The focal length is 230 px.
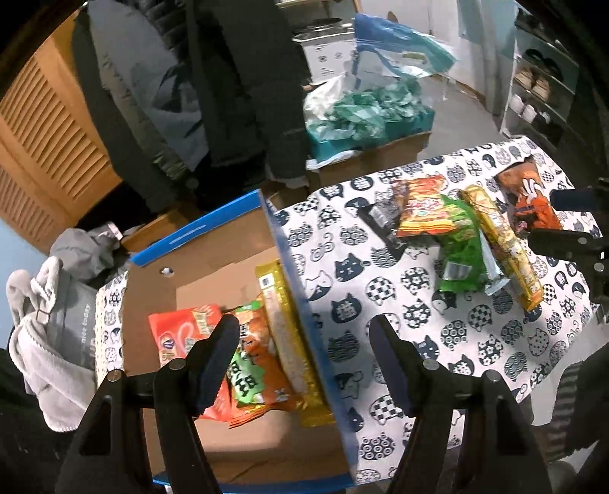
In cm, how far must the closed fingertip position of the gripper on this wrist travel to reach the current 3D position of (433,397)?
8.7

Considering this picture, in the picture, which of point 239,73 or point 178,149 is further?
point 178,149

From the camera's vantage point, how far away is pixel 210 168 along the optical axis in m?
0.570

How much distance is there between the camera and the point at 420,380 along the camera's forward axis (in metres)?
0.065

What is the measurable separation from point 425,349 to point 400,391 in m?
0.202

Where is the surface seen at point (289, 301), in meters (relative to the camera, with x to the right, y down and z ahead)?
(-0.015, 0.054, 0.274)

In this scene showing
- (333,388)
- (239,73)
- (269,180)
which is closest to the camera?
(333,388)

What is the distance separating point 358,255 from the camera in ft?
0.959

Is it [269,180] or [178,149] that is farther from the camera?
[269,180]

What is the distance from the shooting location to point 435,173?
336 mm

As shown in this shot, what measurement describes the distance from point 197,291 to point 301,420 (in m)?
0.254

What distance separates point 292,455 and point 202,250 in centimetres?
29.9

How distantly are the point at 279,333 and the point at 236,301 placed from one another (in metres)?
0.101

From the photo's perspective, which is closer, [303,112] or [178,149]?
[303,112]

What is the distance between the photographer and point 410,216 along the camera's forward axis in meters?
0.249

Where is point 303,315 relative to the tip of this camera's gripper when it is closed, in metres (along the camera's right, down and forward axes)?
(0.000, 0.014, 0.057)

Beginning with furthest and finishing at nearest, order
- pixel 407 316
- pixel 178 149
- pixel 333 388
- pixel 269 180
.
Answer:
pixel 269 180 → pixel 178 149 → pixel 407 316 → pixel 333 388

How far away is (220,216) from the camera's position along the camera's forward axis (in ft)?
0.884

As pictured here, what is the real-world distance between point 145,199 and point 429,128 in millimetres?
799

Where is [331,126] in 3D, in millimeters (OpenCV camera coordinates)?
(62, -282, 449)

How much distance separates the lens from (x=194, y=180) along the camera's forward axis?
1.880 feet

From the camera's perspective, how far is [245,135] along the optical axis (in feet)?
1.741

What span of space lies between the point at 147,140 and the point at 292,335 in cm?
52.1

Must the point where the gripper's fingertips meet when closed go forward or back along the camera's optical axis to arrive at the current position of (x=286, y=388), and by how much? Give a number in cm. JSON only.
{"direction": "forward", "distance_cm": 8.3}

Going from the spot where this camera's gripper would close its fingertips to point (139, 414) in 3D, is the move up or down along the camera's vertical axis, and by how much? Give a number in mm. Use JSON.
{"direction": "down", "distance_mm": 25}

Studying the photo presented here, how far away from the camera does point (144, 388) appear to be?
0.198 ft

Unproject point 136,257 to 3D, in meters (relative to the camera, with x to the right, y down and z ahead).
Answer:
(-0.241, 0.001, 0.277)
